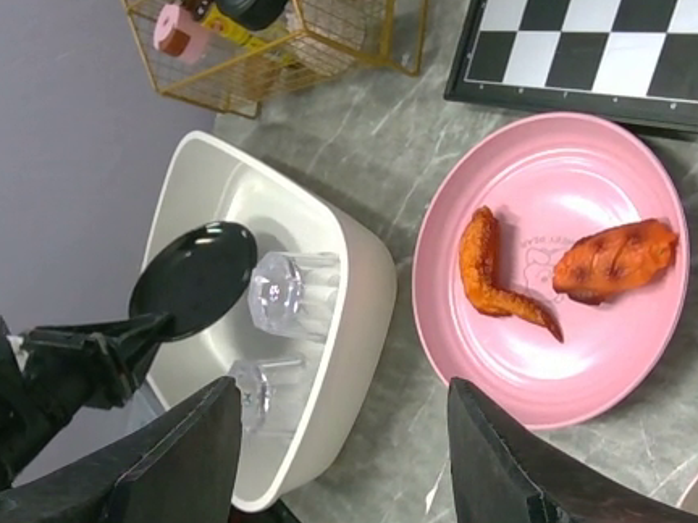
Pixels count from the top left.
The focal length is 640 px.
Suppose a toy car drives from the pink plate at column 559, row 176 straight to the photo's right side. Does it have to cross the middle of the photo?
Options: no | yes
no
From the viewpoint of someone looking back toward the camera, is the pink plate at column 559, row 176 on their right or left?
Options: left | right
left
